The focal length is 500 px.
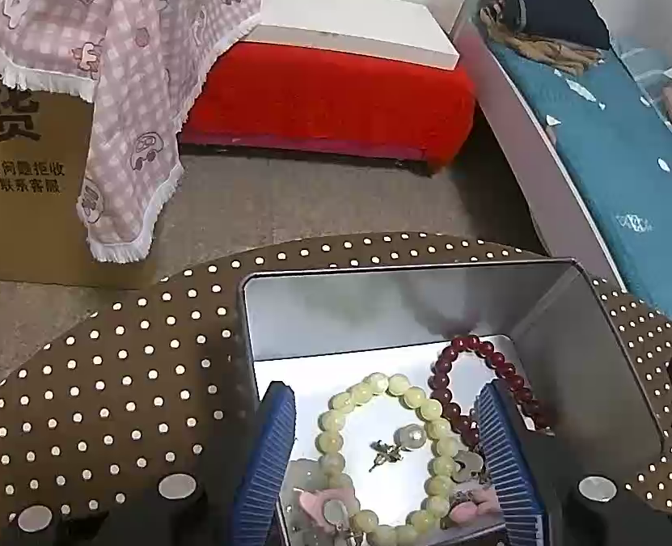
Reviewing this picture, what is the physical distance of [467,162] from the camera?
153.3 cm

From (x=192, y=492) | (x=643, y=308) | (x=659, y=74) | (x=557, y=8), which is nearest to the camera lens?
(x=192, y=492)

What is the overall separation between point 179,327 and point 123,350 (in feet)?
0.09

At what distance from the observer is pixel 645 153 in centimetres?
105.3

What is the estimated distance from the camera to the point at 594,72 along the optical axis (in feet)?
4.15

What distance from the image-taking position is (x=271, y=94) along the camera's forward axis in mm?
1124

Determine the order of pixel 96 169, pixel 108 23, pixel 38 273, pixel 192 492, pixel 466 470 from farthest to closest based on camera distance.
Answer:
1. pixel 38 273
2. pixel 96 169
3. pixel 108 23
4. pixel 466 470
5. pixel 192 492

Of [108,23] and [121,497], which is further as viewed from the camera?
[108,23]

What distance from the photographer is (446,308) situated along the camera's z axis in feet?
0.68

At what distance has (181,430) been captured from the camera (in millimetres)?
190

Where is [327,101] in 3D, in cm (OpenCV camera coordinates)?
(-2.5, -41.6, 117.1)

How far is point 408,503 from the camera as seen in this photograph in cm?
19.0

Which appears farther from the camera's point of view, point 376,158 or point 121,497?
point 376,158

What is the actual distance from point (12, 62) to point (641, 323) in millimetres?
694

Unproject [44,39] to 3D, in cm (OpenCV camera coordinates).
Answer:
(-35.7, -27.3, 47.8)

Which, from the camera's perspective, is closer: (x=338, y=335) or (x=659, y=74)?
(x=338, y=335)

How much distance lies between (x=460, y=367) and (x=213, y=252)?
3.125ft

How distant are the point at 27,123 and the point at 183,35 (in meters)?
0.28

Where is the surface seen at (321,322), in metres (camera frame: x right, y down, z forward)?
(-0.006, 0.019, 0.192)

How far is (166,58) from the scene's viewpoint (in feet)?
2.18

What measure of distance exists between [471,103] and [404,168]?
0.953ft

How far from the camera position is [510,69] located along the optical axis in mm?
1138

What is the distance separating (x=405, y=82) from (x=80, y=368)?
1119 millimetres
